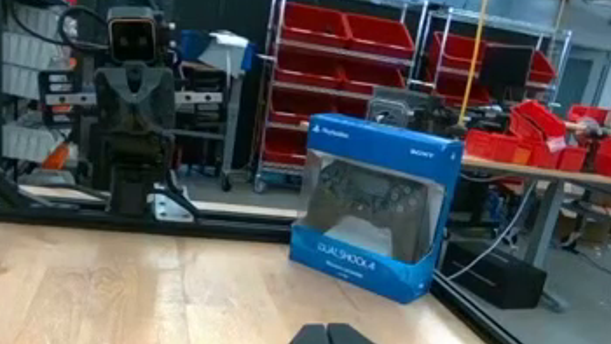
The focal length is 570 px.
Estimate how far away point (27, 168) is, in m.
2.32
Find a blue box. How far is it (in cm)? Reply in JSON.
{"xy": [383, 168], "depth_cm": 60.1}
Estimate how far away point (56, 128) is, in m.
0.57
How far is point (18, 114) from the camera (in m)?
2.31
